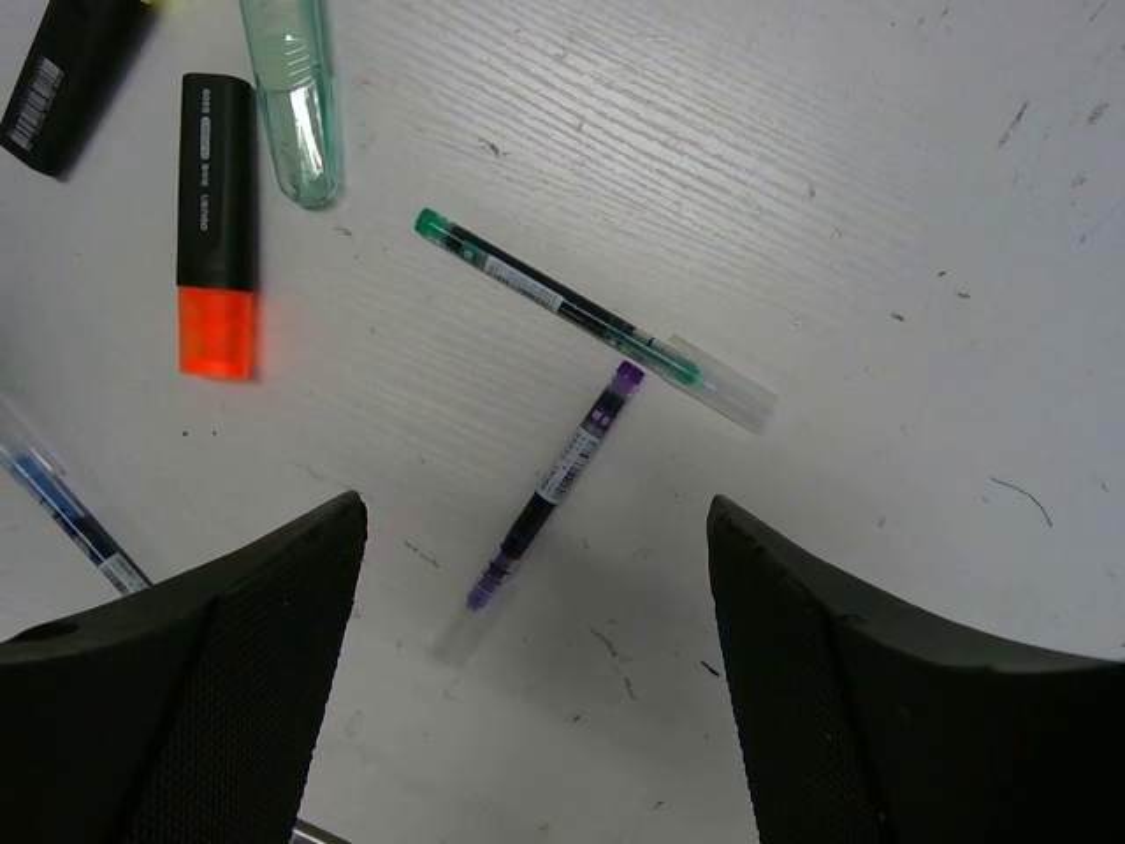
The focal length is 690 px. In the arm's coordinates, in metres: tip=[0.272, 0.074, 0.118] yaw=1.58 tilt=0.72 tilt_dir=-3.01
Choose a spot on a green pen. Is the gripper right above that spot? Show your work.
Green pen: at (589, 317)
Going straight down, the gripper lands at: (577, 429)
Gap right in the picture ~ 0.003 m
Gap up in the picture ~ 0.040 m
Picture right, in the arm's axes = (cos(yaw), sin(yaw)) = (cos(1.58), sin(1.58)) = (-0.009, 1.000)
Picture up, in the arm's axes = (-sin(yaw), cos(yaw)) = (-1.000, -0.009)
Move = gap right * picture right + gap up * picture up = 0.003 * (-0.009, 1.000) + 0.040 * (-1.000, -0.009) = (-0.040, 0.003) m
Target = tip + move = (0.272, 0.074) + (-0.040, 0.003) = (0.232, 0.077) m
Length of the move = sqrt((-0.040)**2 + 0.003**2) = 0.040 m
Lined up (within 0.02 m)? 0.040 >= 0.02, so no
